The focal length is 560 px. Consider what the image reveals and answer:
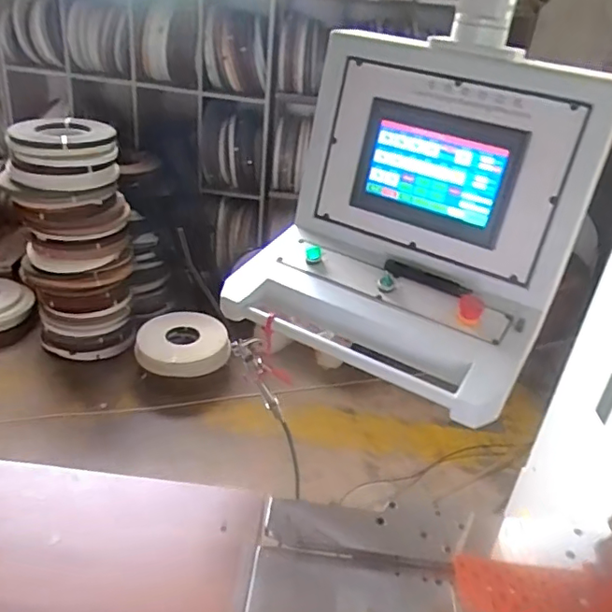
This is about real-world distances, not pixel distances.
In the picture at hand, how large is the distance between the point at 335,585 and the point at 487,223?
0.607 meters

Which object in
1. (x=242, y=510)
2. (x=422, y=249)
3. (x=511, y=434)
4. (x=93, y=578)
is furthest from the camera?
(x=511, y=434)

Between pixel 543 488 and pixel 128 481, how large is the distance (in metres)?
1.093

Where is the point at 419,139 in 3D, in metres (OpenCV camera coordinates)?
(0.194, -0.282, 0.943)

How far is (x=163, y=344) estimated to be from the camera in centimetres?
253.0

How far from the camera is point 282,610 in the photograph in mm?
760

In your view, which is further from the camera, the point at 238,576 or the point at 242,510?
the point at 242,510

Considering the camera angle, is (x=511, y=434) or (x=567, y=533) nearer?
(x=567, y=533)

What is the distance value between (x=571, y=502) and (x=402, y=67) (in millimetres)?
1142

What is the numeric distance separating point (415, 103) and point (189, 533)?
772 mm

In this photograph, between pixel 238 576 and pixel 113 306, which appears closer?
pixel 238 576

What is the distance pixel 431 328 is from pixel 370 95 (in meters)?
0.417

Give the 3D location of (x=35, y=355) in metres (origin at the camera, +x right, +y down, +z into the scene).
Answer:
(-1.277, 0.233, 2.703)

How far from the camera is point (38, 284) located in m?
2.495

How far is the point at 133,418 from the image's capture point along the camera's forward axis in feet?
7.763

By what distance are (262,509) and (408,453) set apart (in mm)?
1606

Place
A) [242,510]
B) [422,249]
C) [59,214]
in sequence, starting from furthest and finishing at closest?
[59,214] → [422,249] → [242,510]

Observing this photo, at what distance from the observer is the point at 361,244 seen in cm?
103.0

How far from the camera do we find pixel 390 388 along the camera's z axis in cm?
259.0

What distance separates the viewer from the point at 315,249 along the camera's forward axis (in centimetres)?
101.1

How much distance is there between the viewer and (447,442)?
2376 mm

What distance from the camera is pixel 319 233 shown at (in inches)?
42.31

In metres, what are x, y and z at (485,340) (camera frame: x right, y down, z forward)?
(0.271, 0.052, 0.839)
